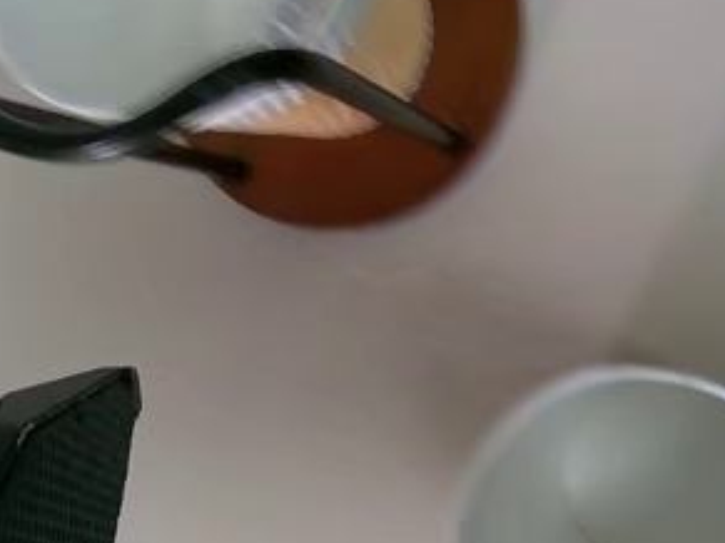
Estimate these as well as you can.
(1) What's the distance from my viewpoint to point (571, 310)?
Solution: 273 mm.
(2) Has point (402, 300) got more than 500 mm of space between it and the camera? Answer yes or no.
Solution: No.
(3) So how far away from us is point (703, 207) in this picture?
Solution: 262 mm.
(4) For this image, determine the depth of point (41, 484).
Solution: 76 mm.
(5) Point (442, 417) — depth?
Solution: 285 mm.
